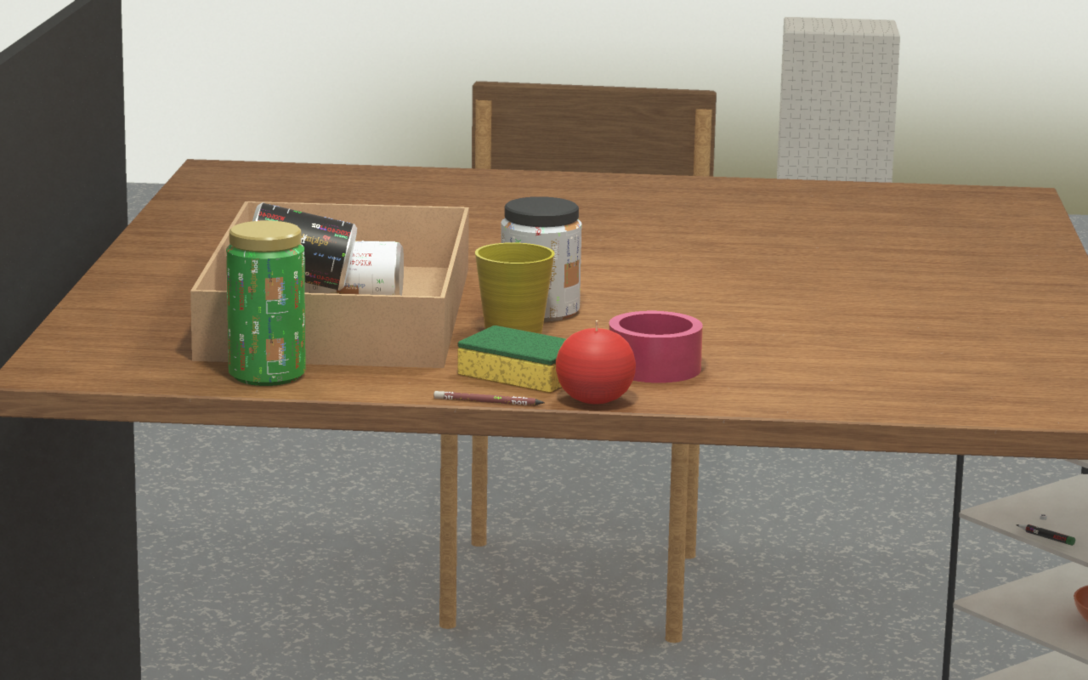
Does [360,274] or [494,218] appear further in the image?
[494,218]

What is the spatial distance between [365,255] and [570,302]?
0.231 meters

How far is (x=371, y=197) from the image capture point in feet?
11.158

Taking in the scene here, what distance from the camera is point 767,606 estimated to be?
4.542m

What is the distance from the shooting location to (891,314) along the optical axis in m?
2.928

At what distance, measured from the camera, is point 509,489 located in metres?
5.076

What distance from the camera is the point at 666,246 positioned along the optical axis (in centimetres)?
319.1

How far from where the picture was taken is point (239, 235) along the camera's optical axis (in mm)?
2608

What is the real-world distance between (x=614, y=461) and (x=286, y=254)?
2.674m

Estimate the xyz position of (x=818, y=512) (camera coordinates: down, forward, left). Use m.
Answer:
(0.326, 4.982, -0.519)

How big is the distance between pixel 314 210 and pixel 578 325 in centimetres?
38.4

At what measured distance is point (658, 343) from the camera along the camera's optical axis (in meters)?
2.666

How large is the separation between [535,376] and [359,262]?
34.3 centimetres

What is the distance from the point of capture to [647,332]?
9.028ft

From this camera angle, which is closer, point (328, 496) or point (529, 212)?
point (529, 212)

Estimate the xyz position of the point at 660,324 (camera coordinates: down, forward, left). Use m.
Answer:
(-0.016, 2.749, -0.121)

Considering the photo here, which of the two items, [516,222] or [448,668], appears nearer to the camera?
[516,222]
